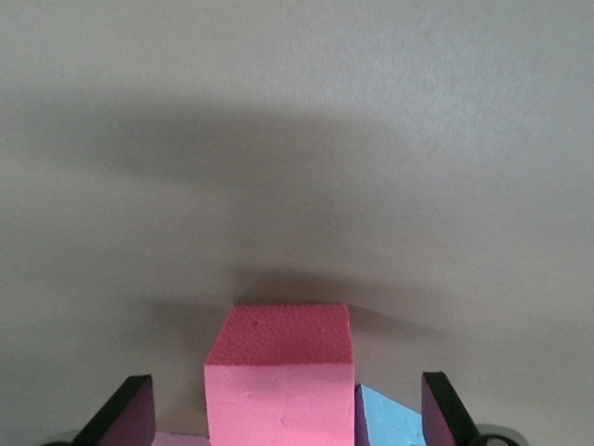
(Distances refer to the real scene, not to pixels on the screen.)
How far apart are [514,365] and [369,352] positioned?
0.075 metres

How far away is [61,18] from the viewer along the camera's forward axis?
0.201 m

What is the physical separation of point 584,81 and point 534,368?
143 millimetres

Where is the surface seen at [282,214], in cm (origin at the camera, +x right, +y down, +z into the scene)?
(-0.7, -0.4, 21.8)

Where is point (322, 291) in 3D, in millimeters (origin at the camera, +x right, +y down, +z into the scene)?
(13, 34, 227)

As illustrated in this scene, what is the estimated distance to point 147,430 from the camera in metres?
0.150

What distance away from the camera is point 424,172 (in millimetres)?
209

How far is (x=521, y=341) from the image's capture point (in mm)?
227

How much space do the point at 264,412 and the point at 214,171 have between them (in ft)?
0.355

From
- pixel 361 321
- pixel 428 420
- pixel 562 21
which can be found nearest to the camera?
pixel 428 420

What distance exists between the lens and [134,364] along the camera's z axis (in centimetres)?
24.2

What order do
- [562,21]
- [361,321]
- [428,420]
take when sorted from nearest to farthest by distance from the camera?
[428,420] → [562,21] → [361,321]

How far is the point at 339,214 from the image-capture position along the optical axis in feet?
0.711

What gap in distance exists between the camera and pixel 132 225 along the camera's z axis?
0.224 metres

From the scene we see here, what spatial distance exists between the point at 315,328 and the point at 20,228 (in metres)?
0.152

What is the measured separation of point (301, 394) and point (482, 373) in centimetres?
10.7

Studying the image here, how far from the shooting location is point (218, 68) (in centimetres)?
20.3

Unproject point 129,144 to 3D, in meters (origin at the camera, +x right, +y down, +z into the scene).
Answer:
(-0.077, -0.037, 0.214)

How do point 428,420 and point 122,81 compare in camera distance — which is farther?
point 122,81

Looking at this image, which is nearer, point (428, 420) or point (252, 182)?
point (428, 420)

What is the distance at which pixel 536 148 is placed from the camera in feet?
0.666

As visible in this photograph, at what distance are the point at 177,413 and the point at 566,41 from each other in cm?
26.4
